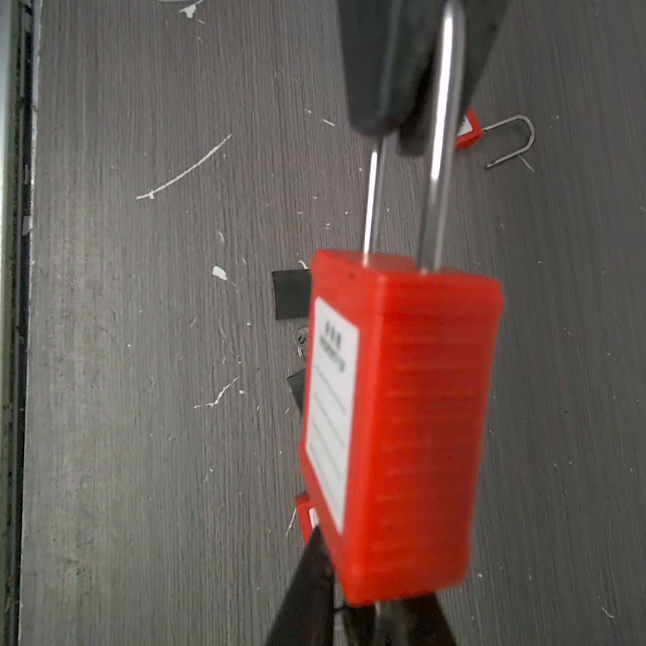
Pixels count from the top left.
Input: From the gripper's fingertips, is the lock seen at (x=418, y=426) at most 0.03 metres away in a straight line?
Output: No.
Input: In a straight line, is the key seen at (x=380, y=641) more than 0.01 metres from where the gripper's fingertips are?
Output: Yes.
